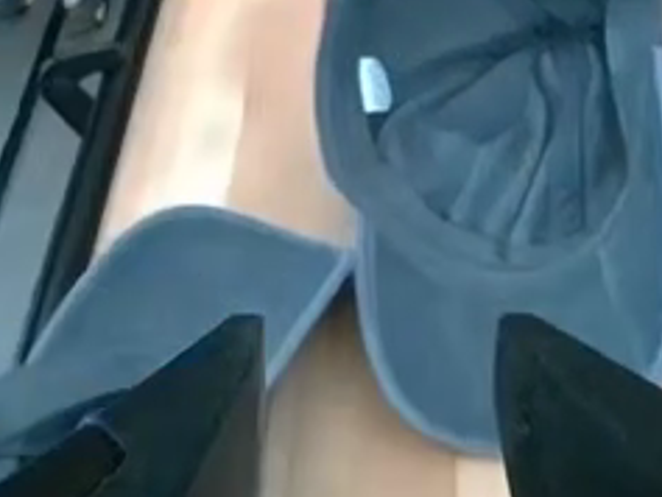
i need the depth for the surface at [473, 383]
[metres] Digits only. 0.391
Need the farther of the surface at [99, 149] and the surface at [601, 439] from the camera. surface at [99, 149]
Measure the surface at [118, 255] to the surface at [652, 230], straight line. [metres] Digits only. 0.266
Let me know the depth of the surface at [604, 244]. [metres] Digits only. 0.388
The surface at [118, 255] — depth in metres? Digits only. 0.471
How far does the surface at [238, 20] lie from the point of view of this shot in metres? Digits only. 0.637
At what distance from the camera does the surface at [652, 230] appear in metres? Digits only. 0.339
What is the Euclidean distance between the surface at [604, 244] and the surface at [238, 20] in metres? Digits only. 0.348
